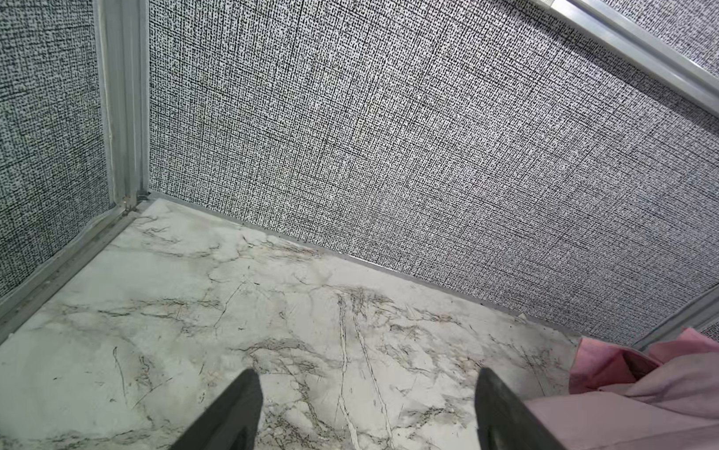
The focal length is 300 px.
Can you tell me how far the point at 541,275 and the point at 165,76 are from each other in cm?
78.1

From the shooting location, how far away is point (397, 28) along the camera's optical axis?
0.396m

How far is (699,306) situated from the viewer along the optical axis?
66.5 centimetres

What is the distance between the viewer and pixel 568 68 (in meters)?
0.418

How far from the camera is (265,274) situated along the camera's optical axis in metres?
0.470

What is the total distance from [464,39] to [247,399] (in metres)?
0.461

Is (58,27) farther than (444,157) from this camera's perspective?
No

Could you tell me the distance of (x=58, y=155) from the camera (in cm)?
37.8

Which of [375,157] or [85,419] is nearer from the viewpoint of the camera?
[85,419]

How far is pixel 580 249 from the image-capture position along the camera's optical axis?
603 mm

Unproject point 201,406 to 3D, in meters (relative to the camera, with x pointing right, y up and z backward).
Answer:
(-0.166, -0.178, -0.318)

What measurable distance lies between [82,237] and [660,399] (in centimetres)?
79.7

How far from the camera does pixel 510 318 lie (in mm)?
630

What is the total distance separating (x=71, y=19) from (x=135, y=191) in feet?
0.789

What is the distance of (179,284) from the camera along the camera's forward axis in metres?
0.406

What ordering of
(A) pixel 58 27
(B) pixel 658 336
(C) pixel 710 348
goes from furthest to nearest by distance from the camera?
(B) pixel 658 336 → (C) pixel 710 348 → (A) pixel 58 27

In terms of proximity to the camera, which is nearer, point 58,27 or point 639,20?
point 58,27

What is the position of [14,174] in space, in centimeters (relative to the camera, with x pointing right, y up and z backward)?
(-38.1, 5.2, -33.2)

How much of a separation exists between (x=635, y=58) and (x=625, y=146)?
0.160 meters

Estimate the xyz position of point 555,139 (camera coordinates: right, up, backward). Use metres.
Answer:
(0.326, 0.132, -0.479)

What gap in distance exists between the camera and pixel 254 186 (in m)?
0.536

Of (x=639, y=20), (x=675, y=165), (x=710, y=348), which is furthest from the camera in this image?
(x=675, y=165)

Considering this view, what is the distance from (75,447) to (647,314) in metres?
1.040
